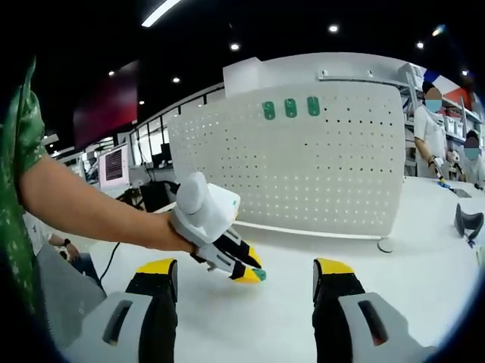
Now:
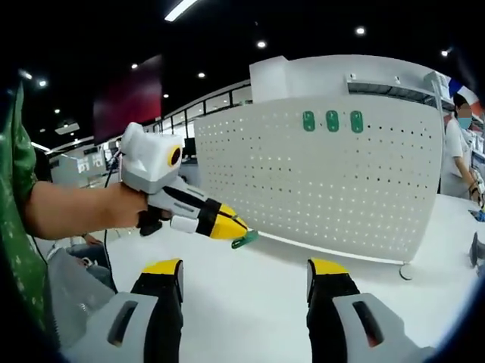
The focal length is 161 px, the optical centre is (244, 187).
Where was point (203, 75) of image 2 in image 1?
[178, 80]
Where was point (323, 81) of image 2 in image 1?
[295, 79]
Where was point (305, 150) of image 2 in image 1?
[267, 136]
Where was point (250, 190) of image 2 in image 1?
[221, 180]
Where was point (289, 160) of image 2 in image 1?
[254, 148]
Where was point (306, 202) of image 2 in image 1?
[273, 185]
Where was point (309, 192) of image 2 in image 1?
[275, 175]
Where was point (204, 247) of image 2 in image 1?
hidden
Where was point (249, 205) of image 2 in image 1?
hidden
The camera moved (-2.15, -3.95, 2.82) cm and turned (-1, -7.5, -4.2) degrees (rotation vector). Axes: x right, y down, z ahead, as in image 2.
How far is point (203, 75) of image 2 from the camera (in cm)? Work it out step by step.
Same point in image 1: (178, 80)
Lens distortion: too large to triangulate
Depth by eye: about 313.1 cm
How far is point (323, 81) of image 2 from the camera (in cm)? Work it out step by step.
Same point in image 1: (295, 79)
Lens distortion: too large to triangulate
Depth by eye: about 199.7 cm
